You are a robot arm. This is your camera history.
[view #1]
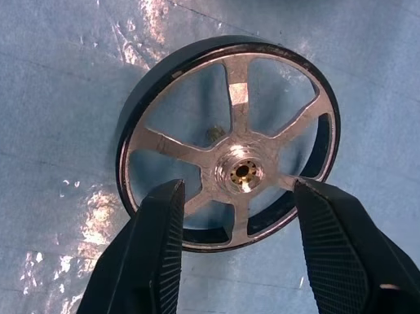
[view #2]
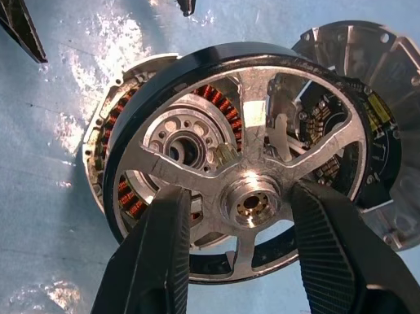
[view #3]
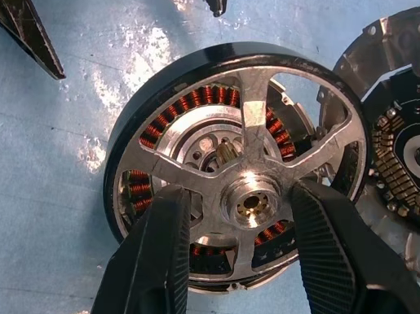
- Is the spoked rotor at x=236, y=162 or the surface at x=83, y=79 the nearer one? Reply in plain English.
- The closer one is the spoked rotor at x=236, y=162.
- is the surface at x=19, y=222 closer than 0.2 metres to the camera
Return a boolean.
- true
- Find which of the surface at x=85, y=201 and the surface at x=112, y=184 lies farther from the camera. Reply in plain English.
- The surface at x=85, y=201 lies farther out.
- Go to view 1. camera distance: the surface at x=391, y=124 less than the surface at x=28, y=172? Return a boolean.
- false
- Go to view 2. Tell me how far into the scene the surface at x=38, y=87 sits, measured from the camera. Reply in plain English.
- Its depth is about 0.163 metres.
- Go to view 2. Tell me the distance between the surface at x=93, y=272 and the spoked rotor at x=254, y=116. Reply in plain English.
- Looks like 0.139 metres.
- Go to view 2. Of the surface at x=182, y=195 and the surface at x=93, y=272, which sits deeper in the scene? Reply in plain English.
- The surface at x=93, y=272 is farther.
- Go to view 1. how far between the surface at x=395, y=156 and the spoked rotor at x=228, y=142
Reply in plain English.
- approx 0.100 metres
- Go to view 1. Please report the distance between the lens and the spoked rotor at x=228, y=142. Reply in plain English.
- Roughly 0.108 metres from the viewpoint.
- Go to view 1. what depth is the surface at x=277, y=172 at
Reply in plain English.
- It's 0.119 metres away.
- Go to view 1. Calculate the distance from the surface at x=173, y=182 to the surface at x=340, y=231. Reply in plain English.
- ~0.047 metres
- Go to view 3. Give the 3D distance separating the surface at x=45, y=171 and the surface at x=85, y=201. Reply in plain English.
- ~0.022 metres
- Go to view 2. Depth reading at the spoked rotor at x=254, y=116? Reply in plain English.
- I'd say 0.085 metres.
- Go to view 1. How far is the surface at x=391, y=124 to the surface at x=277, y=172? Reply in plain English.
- About 0.074 metres apart.
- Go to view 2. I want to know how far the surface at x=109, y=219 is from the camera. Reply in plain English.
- It's about 0.096 metres away.
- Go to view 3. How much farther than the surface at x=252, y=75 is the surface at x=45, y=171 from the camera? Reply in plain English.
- By about 0.064 metres.
